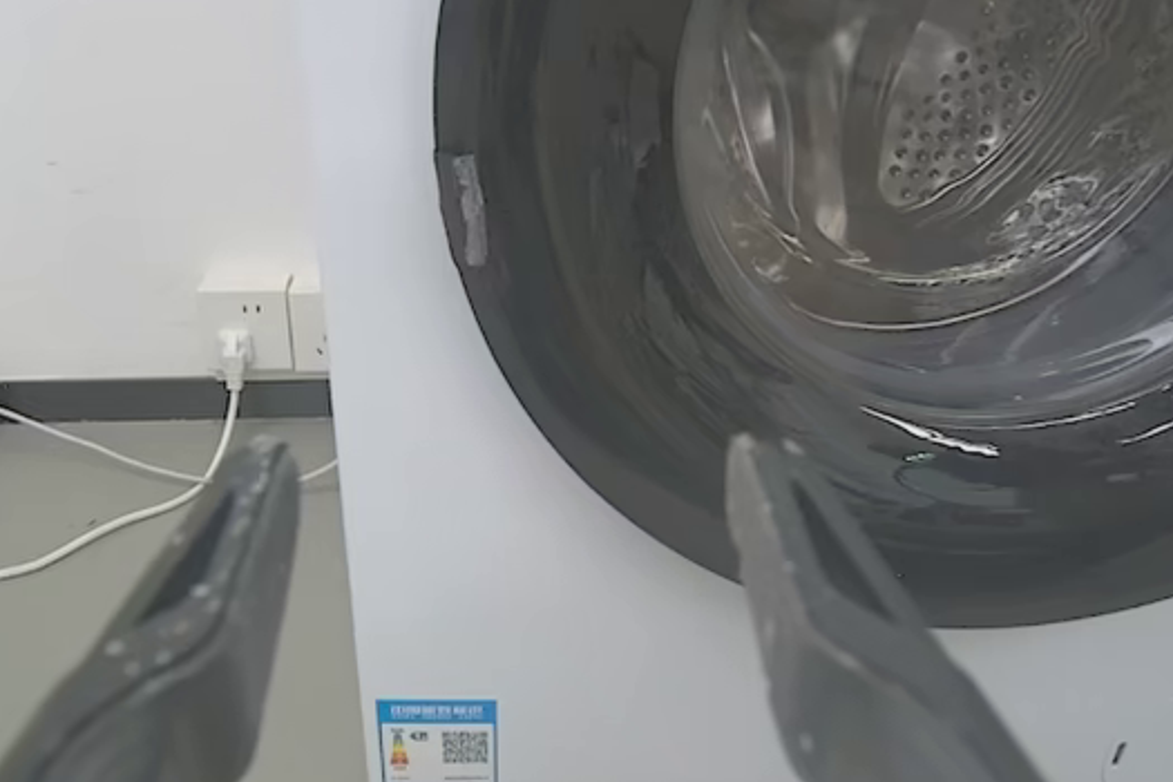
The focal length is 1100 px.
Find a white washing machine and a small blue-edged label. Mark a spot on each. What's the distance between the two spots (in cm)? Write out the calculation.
White washing machine: pixel (1006, 25), depth ~ 48.8 cm
Small blue-edged label: pixel (430, 729), depth ~ 65.0 cm
Difference in the image plane ~ 45.4 cm
Depth difference = 65.0 - 48.8 = 16.2 cm
Distance = sqrt(difference in the image plane**2 + depth difference**2) = sqrt(45.4**2 + 16.2**2) = 48.2 cm
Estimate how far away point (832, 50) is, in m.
0.485
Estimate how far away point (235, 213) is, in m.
1.160
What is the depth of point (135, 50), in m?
1.069
